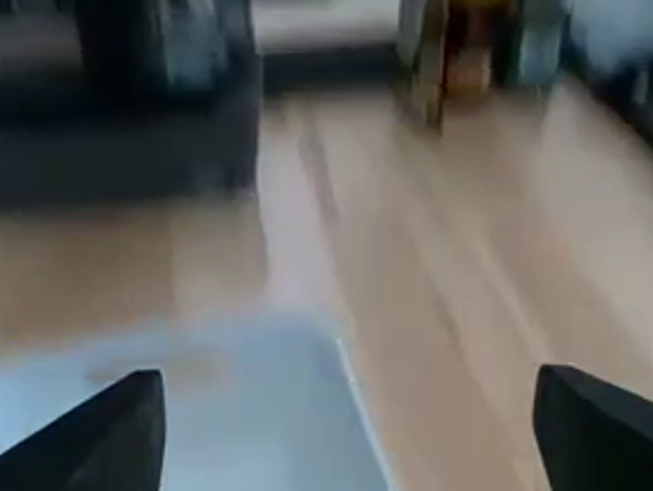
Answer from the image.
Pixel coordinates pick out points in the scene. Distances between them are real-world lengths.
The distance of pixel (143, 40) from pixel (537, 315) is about 29.9cm.
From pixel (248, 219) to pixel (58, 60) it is 17.7cm.
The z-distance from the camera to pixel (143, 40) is 48.2cm.
